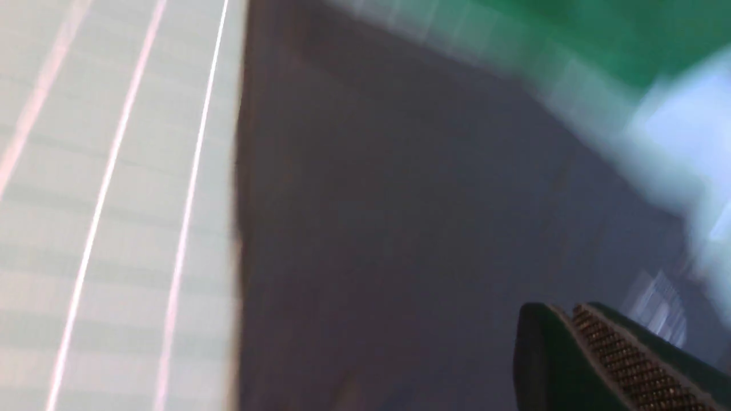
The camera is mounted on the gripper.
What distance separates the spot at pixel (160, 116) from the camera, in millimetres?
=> Roughly 330 mm.
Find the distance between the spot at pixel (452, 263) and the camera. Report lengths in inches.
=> Roughly 16.2 in.
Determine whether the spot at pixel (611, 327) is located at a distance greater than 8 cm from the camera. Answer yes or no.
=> Yes.
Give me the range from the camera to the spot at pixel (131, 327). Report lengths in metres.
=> Roughly 0.267 m.
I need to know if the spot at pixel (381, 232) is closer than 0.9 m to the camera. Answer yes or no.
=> Yes.
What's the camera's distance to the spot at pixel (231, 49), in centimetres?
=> Roughly 38.8 cm.
